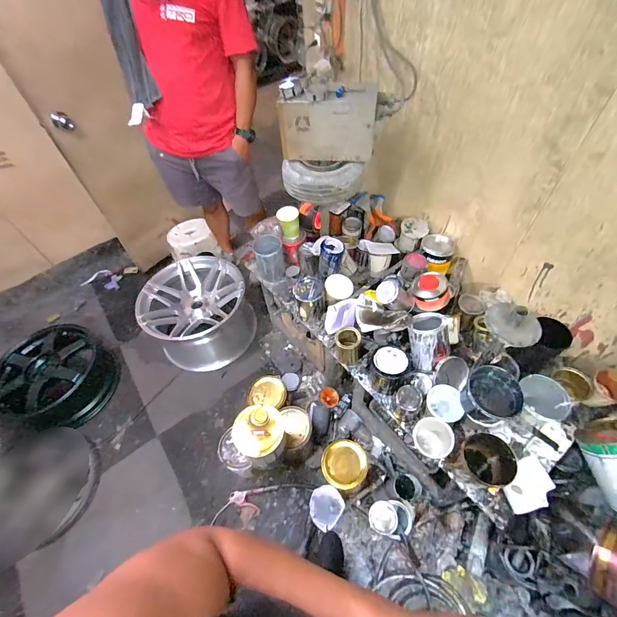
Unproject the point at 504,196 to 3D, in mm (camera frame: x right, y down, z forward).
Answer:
(534, -306, 884)

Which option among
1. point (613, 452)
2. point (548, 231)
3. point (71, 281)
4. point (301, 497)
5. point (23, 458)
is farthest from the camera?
point (71, 281)

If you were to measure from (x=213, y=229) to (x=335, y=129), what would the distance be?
4.043ft

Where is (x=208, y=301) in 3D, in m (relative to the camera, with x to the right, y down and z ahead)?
(-0.522, -0.036, 1.690)

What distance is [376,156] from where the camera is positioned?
1.210 m

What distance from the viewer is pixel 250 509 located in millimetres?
1299

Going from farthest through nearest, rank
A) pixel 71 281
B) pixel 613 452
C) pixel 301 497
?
pixel 71 281, pixel 301 497, pixel 613 452

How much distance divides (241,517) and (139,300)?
3.685 ft

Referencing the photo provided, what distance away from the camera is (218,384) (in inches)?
66.19

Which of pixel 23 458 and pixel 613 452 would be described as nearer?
pixel 613 452

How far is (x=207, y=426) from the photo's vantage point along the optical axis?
1.502 m

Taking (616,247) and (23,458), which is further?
(23,458)

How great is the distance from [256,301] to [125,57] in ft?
3.847

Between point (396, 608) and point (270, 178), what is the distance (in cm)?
176.3

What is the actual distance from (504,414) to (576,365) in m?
0.410

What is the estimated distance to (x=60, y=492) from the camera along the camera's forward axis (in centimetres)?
141.7

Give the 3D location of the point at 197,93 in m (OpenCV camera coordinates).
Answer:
(-0.429, -0.832, 1.256)

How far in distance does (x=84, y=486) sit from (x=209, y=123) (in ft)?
5.291

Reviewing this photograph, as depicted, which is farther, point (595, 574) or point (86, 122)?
point (86, 122)

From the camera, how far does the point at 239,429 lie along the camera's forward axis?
105.9 centimetres

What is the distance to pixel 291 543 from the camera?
1.214 m

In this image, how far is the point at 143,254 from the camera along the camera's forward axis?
7.046ft

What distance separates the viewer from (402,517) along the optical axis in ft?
3.740
